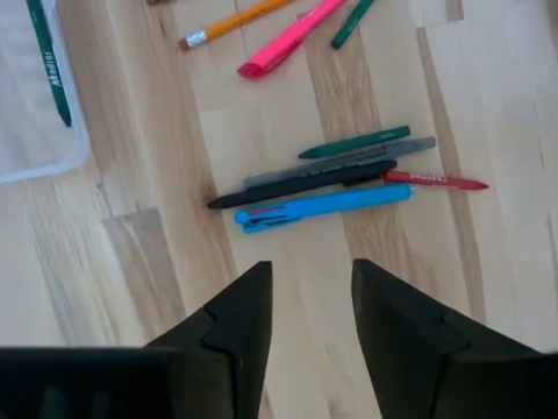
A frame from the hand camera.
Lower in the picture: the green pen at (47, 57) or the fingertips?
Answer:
the fingertips
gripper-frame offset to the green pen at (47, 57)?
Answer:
left 16.0 centimetres / up 6.7 centimetres / forward 16.1 centimetres
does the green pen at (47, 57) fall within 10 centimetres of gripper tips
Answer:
no
